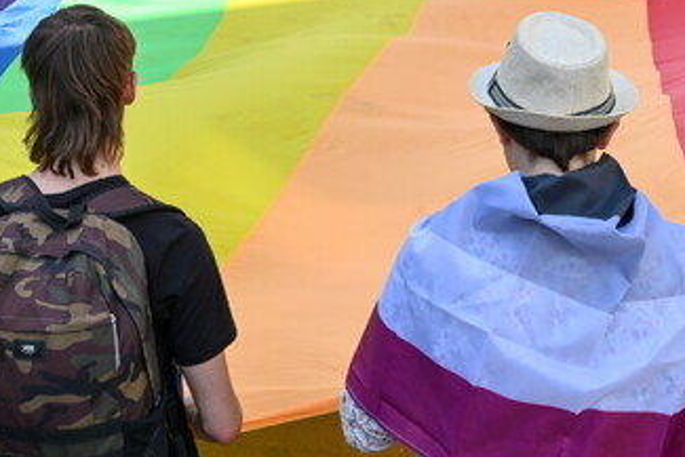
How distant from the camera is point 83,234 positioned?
2.22m

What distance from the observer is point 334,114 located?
14.6 feet

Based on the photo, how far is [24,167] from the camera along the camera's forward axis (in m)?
3.95

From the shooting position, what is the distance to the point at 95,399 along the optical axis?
225 centimetres

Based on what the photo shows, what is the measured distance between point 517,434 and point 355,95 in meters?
2.52

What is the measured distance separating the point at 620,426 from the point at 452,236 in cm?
45

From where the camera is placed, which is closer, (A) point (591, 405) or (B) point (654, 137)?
(A) point (591, 405)

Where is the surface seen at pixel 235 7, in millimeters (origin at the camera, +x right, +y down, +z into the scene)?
(-550, -1132, 6195)

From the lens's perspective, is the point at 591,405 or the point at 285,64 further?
the point at 285,64

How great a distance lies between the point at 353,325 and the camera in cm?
351

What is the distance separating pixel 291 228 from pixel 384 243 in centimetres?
31

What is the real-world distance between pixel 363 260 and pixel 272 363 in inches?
22.6

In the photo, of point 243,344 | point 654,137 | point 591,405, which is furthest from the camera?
point 654,137

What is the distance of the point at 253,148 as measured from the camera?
4.25 metres

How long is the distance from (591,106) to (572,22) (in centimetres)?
28

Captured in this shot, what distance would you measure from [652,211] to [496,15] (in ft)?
11.0

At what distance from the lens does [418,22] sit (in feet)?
18.2

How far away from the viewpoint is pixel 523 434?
7.25 ft

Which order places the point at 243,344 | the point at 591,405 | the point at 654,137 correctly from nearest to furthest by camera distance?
the point at 591,405, the point at 243,344, the point at 654,137

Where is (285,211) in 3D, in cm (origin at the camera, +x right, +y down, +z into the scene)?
(-19, -6, 401)

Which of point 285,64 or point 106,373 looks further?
point 285,64

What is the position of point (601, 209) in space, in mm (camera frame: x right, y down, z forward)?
(467, -36, 2230)

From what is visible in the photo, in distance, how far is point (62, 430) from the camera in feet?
7.43
